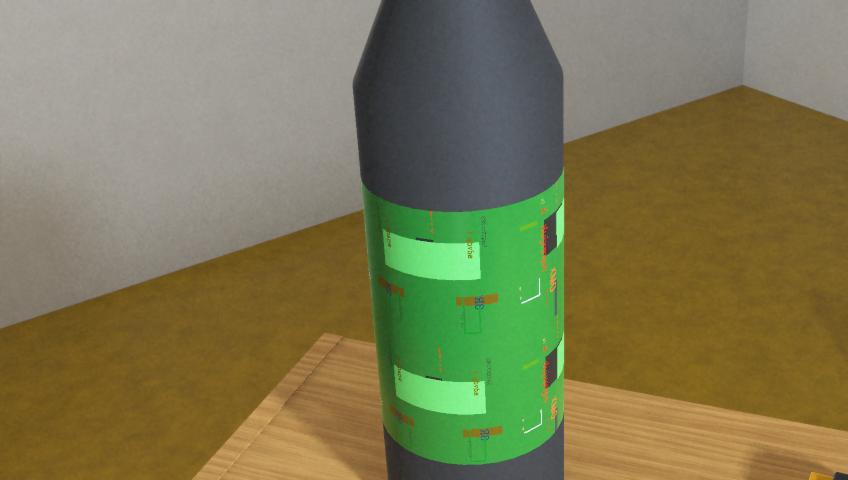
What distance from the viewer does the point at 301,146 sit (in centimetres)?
377.1

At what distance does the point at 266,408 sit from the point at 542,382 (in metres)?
0.168

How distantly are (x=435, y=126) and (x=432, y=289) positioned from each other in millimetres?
64

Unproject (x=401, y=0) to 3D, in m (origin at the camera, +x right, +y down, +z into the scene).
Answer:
(-0.008, -0.081, 0.394)

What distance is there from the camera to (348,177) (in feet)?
12.852

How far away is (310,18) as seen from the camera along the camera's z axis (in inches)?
142.52

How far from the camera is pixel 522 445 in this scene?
458 millimetres

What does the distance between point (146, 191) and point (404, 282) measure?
321.3cm

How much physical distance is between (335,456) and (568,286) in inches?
116.74

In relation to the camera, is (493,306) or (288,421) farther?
(288,421)

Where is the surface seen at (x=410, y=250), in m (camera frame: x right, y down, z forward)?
(-0.005, 0.004, 0.419)

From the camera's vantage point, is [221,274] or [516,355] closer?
[516,355]

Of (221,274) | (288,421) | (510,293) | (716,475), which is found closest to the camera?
(510,293)

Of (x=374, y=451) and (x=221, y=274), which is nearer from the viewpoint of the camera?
(x=374, y=451)

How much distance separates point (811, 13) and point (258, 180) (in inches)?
87.22

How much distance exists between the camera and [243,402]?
302.7 cm

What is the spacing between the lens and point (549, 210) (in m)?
0.423

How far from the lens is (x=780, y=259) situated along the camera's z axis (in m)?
3.529

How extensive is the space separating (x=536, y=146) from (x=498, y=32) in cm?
4.2

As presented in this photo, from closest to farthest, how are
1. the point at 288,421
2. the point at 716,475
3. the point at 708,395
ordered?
the point at 716,475
the point at 288,421
the point at 708,395

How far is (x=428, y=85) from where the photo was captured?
0.390 metres

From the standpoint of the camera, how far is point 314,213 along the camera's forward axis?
389.4cm

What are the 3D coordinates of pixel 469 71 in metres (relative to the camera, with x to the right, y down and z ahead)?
(0.015, -0.056, 0.388)
